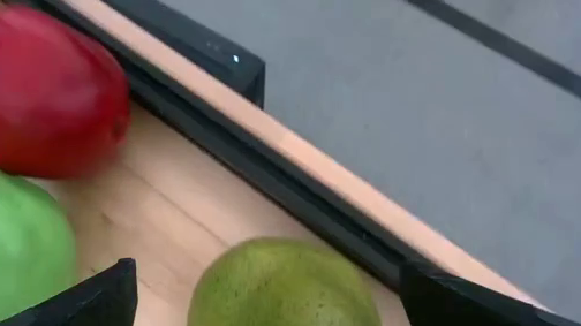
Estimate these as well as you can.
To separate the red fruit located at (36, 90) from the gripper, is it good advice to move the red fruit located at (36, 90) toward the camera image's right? no
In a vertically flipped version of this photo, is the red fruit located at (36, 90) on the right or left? left
